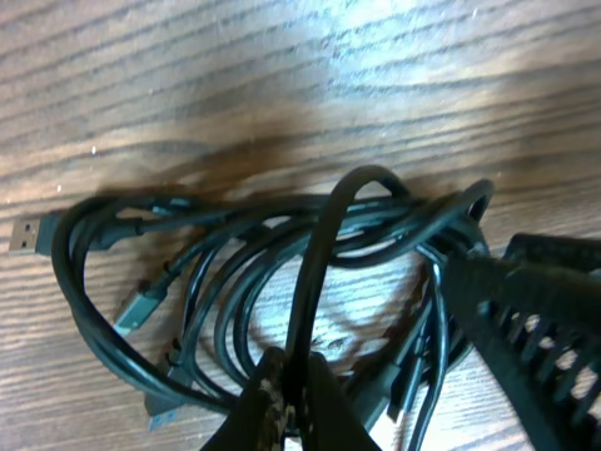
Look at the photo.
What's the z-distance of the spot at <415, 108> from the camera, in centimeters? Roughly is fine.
~14 centimeters
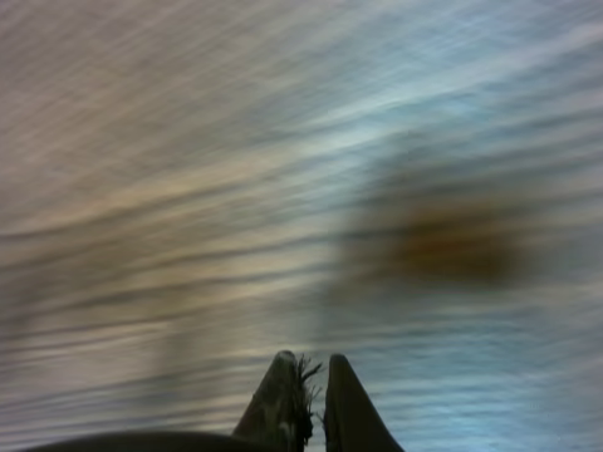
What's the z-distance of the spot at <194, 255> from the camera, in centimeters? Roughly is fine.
~15 centimeters
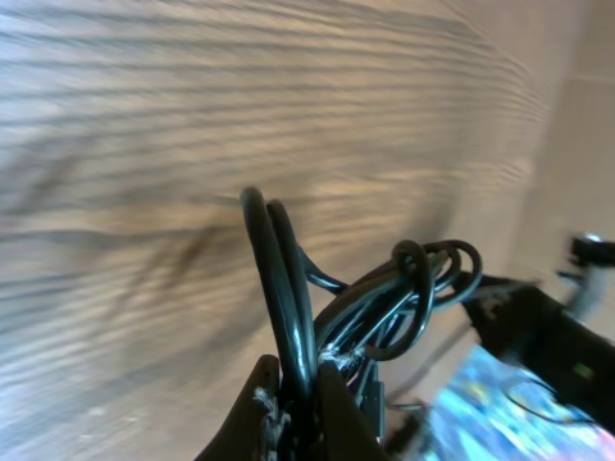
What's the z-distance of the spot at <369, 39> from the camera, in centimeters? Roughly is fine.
~23 centimeters
